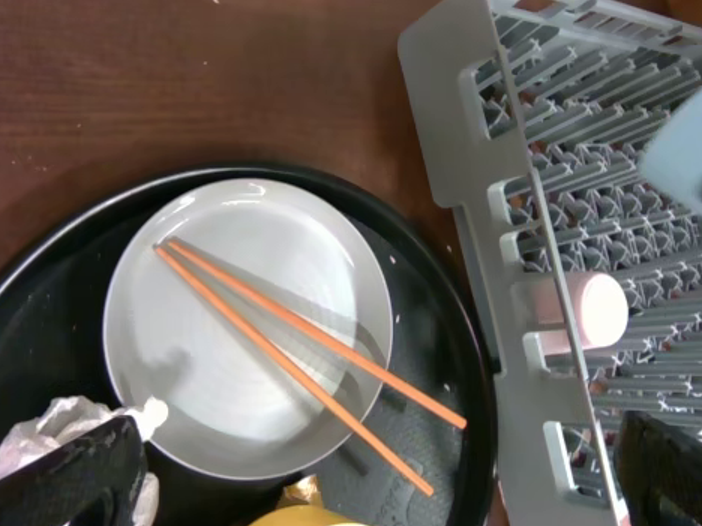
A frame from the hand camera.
* **fingertips → the round tray near (20, 357):** 0.24 m
